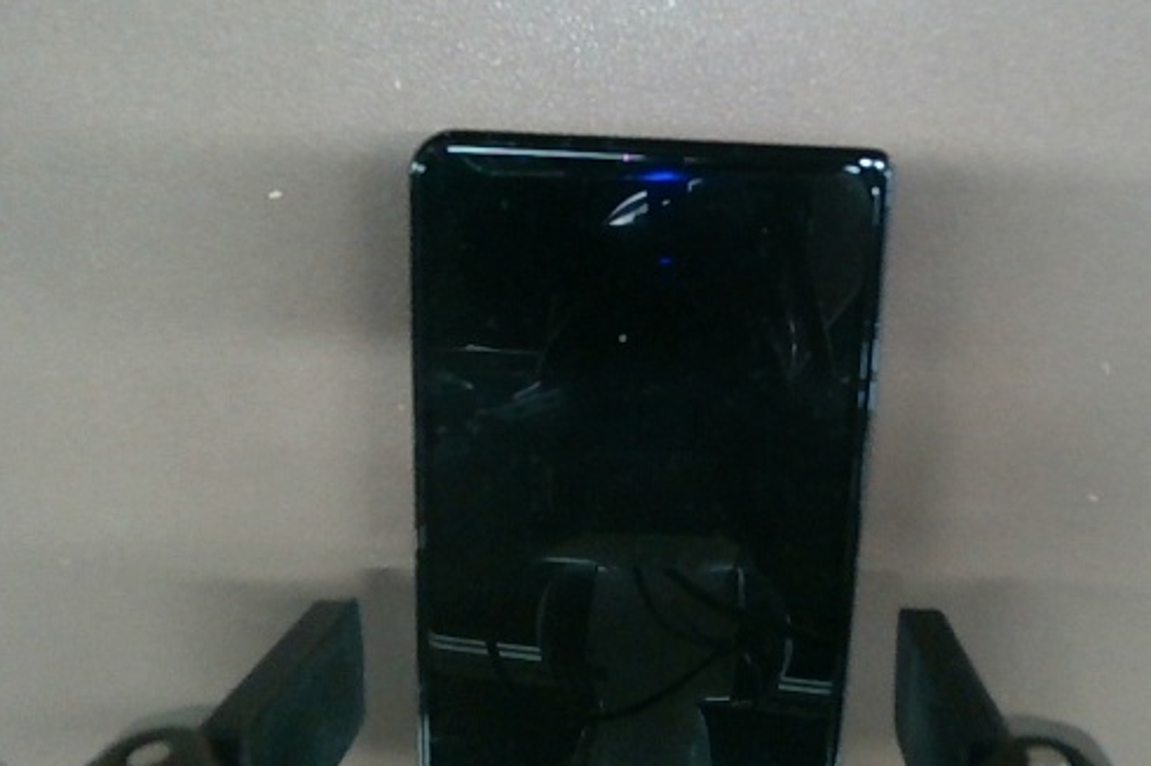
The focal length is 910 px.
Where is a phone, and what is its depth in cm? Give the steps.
Pixel: (648, 312)
Opposite edges: (418, 494), (859, 494)
Size in pixels = 859 - 418 = 441 px
Physical size ≈ 6.9 cm
Depth = focal length · physical size / size in pixels = 910 · 6.9 / 441 = 14.2 cm
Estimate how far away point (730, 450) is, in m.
0.14
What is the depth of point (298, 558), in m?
0.15
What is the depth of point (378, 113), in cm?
13.7
